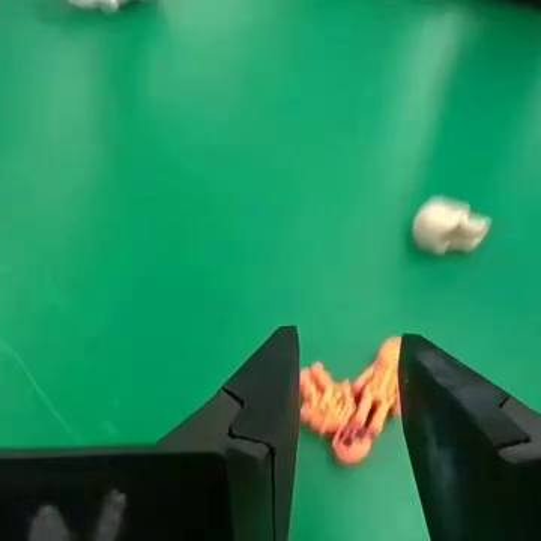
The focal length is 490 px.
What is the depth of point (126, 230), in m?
0.22
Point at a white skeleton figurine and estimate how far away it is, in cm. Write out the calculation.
Location: (448, 227)
Edges: (415, 218), (484, 237)
Apparent size = √((484 − 415)² + (237 − 218)²) = 72 px
Real size ≈ 3.2 cm
Distance from the camera = focal length × real size ÷ apparent size = 490 × 3.2 ÷ 72 = 21.8 cm
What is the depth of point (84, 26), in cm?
30.1
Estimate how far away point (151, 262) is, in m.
0.21
